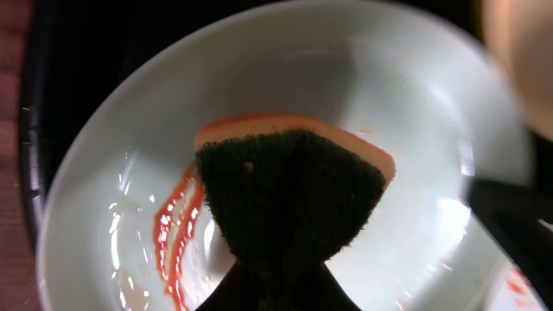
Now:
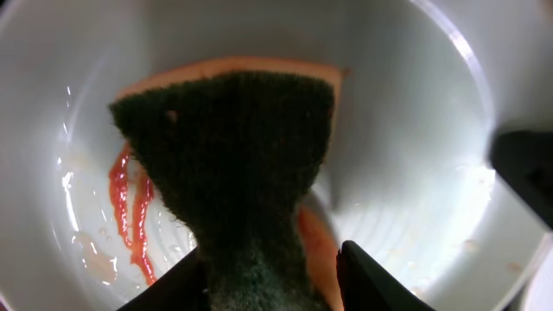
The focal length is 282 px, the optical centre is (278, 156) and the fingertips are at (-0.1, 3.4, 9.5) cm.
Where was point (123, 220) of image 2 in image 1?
[161, 257]
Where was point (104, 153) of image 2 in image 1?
[152, 199]
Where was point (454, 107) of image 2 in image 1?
[439, 160]
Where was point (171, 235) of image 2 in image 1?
[204, 268]
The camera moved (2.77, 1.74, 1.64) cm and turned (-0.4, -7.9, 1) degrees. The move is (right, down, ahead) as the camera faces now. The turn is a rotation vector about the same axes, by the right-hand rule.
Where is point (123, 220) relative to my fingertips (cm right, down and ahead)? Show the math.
Same point in image 1: (161, 257)
Lens distortion: small
With the camera's turn undone = (161, 257) rotated by (0.4, 7.9, -1) degrees = (206, 252)
Disparity in x = 206 - 123 = 83 px
Pixels from centre = 206 - 278 = -72 px
Depth = (focal length * move right - pixels from centre * move ahead) / disparity = (282 * 2.77 - (-72) * 1.64) / 83 = (781.14 - (-118.08)) / 83 = 899.22 / 83 = 10.8 cm
Right of the camera = (x - centre x) * depth / focal length = (123 - 278) * 10.8 / 282 = -5.9 cm
Down from the camera = (y - centre y) * depth / focal length = (220 - 156) * 10.8 / 282 = 2.5 cm
From the fingertips = (right, down, depth) - fingertips = (-5.9, 2.5, 10.8) - (-0.1, 3.4, 9.5) = (-5.8, -0.9, 1.3) cm
Between the fingers? no
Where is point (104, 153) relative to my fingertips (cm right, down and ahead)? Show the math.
Same point in image 1: (152, 199)
Lens distortion: small
With the camera's turn undone = (152, 199) rotated by (0.4, 7.9, -1) degrees = (197, 197)
Disparity in x = 197 - 104 = 93 px
Pixels from centre = 197 - 278 = -81 px
Depth = (focal length * move right - pixels from centre * move ahead) / disparity = (282 * 2.77 - (-81) * 1.64) / 93 = (781.14 - (-132.84)) / 93 = 913.98 / 93 = 9.8 cm
Right of the camera = (x - centre x) * depth / focal length = (104 - 278) * 9.8 / 282 = -6.0 cm
Down from the camera = (y - centre y) * depth / focal length = (153 - 156) * 9.8 / 282 = -0.1 cm
From the fingertips = (right, down, depth) - fingertips = (-6.0, -0.1, 9.8) - (-0.1, 3.4, 9.5) = (-5.9, -3.5, 0.3) cm
Between the fingers? no
